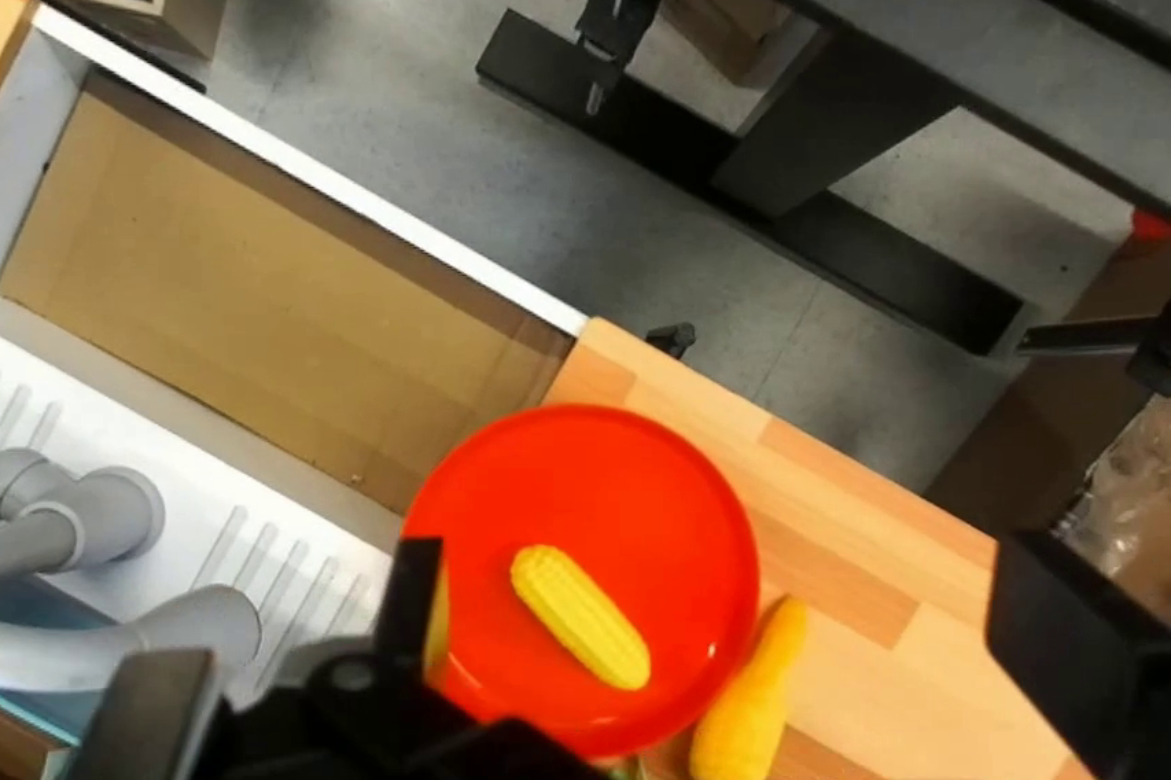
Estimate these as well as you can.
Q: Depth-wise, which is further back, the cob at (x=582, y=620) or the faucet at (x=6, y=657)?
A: I'd go with the cob.
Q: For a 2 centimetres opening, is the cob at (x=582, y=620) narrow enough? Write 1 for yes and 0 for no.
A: 0
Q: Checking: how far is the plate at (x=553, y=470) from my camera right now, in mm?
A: Approximately 522 millimetres.
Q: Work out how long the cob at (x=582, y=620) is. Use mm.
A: It's 96 millimetres long.
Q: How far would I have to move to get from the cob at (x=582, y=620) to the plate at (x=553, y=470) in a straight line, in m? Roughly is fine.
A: Roughly 0.08 metres.
